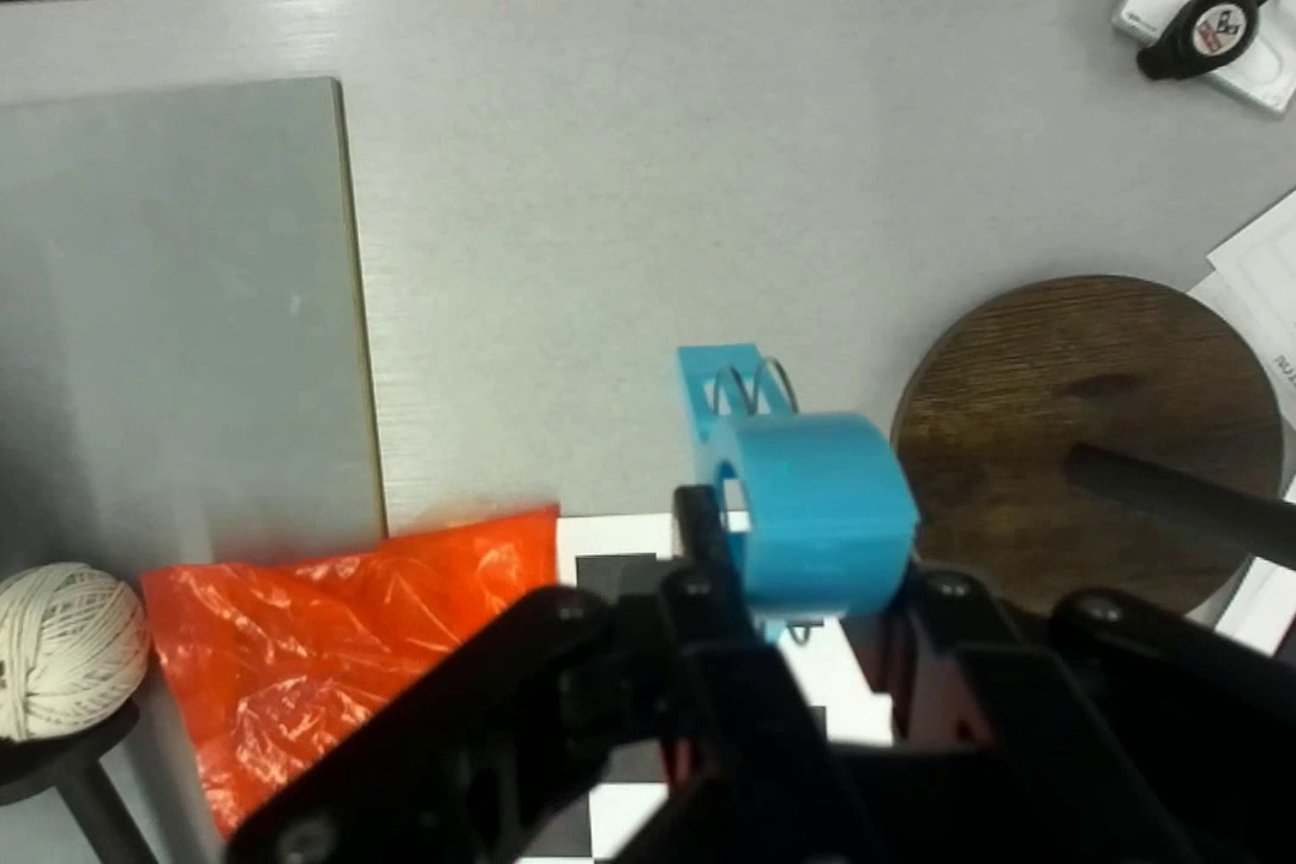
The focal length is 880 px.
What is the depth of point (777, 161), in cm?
40.3
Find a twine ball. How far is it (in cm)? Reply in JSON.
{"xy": [49, 640], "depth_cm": 38.6}
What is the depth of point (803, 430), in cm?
14.2
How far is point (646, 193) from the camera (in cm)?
41.0
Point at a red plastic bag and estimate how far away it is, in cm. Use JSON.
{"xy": [294, 643], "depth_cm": 42.0}
